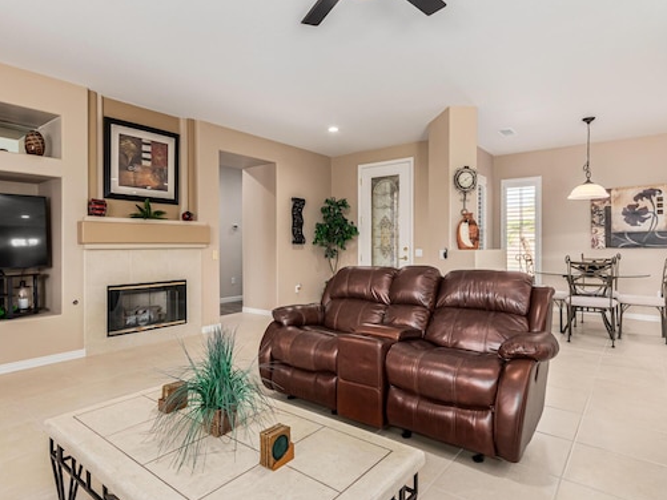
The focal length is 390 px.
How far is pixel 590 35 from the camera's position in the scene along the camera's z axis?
3267 mm

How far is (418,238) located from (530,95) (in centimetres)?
270

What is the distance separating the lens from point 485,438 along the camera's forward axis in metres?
2.13

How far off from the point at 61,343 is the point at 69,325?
7.8 inches

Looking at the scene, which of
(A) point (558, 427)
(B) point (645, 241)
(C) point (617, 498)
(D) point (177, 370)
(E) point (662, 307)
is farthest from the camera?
(B) point (645, 241)

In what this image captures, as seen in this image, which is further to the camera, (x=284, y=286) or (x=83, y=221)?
(x=284, y=286)

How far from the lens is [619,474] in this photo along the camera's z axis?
7.13ft

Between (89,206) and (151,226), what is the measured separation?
68cm

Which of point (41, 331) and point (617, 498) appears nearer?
point (617, 498)

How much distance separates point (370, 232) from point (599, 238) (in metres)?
3.70

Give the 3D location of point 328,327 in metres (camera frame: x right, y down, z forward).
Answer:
(-0.05, 0.66, 3.35)

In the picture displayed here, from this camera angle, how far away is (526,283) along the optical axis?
9.19 feet

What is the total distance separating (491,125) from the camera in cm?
568

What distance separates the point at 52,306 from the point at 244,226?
346cm

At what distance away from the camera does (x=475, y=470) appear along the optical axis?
2.19 m

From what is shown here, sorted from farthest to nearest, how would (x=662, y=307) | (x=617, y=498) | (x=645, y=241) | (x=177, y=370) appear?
(x=645, y=241) → (x=662, y=307) → (x=177, y=370) → (x=617, y=498)

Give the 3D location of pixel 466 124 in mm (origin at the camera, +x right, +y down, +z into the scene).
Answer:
(1626, -1548, 4919)

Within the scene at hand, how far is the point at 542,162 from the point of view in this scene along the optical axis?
7104mm

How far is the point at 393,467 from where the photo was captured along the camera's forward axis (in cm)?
141

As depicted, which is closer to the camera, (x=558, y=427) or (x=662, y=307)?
(x=558, y=427)

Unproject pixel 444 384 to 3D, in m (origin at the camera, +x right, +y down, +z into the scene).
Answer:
(0.61, 0.75, 2.22)

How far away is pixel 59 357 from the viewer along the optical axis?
3.99m

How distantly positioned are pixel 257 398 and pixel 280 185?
5.04 m
